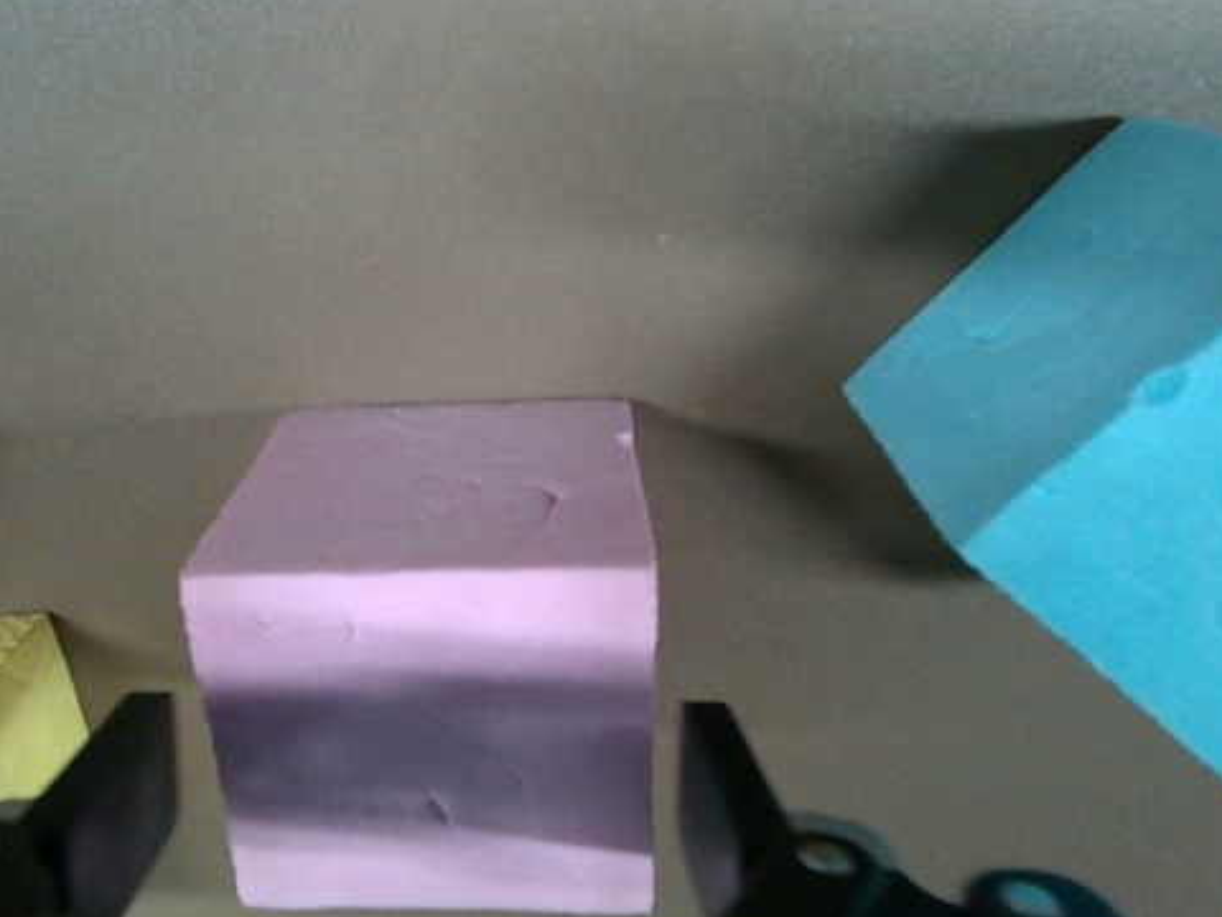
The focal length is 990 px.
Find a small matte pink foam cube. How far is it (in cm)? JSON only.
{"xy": [421, 582], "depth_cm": 12.8}
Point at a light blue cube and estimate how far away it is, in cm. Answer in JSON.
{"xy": [1083, 408], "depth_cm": 11.9}
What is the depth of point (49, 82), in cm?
16.7
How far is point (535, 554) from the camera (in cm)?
13.0
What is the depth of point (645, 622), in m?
0.127
